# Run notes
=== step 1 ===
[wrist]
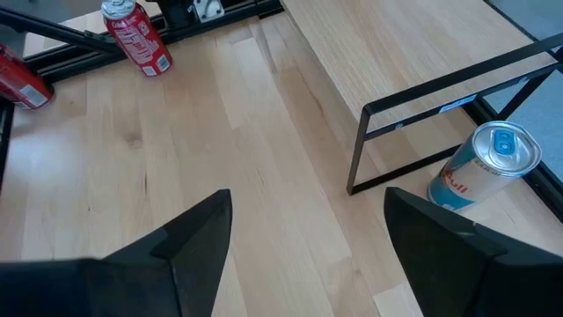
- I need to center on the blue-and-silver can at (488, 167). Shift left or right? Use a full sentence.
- In this image, the blue-and-silver can at (488, 167) sits on the gripper's right.
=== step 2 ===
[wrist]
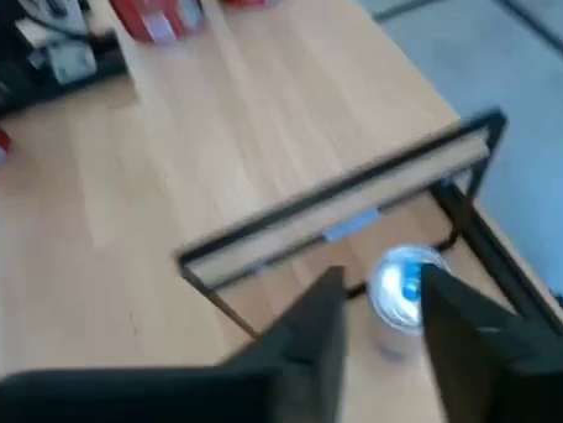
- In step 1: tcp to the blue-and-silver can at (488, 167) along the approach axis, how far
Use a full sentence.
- The forward offset of the blue-and-silver can at (488, 167) from the gripper's fingertips along the tool axis is 13.2cm.
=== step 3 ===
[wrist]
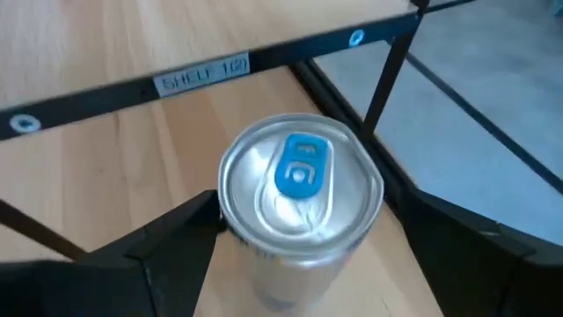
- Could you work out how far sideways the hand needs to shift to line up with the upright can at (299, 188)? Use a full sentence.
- Laterally, the upright can at (299, 188) lies away from the gripper tips by 0.4cm left.
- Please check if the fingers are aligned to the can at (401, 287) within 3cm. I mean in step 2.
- no
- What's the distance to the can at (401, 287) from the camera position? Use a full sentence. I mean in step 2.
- Measured from the camera, the can at (401, 287) is 23.7cm away.
